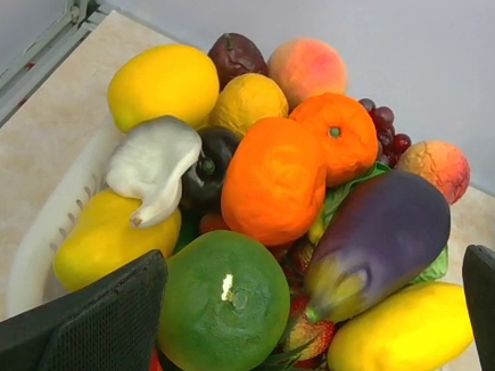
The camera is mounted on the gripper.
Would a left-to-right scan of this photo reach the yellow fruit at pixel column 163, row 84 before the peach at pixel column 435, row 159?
Yes
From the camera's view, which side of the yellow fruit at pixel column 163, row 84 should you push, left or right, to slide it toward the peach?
Left
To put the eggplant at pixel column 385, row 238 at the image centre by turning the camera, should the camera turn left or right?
Right
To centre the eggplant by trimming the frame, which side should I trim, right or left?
Left
